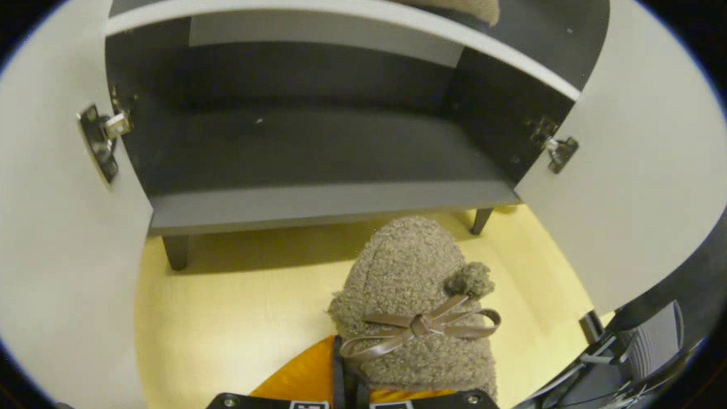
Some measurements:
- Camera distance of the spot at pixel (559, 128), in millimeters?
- 292 mm.
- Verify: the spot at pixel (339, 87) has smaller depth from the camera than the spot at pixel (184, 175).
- No.
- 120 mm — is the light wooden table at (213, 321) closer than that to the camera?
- No.
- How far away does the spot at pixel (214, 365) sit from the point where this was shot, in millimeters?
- 219 mm.
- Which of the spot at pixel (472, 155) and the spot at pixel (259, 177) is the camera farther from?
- The spot at pixel (472, 155).
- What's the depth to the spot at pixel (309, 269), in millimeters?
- 358 mm.
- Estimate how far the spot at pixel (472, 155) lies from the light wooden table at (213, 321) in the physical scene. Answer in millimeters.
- 548 mm.
